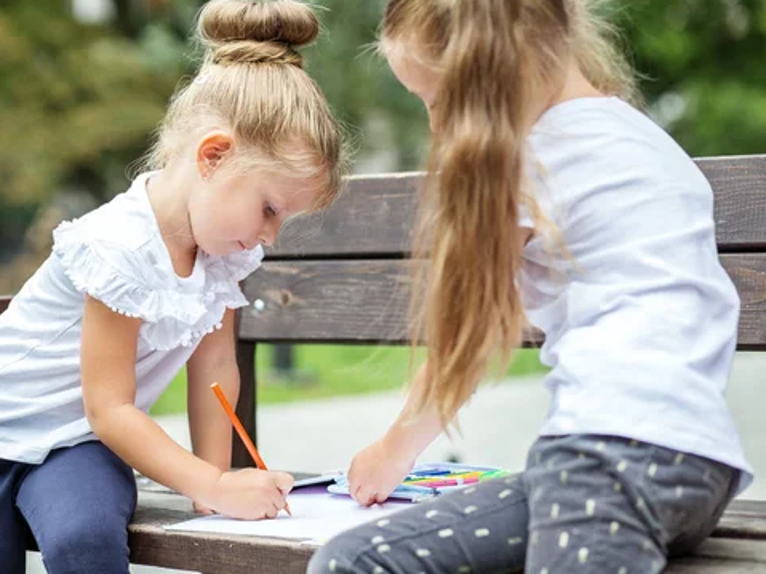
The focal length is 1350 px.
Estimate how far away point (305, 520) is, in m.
2.139
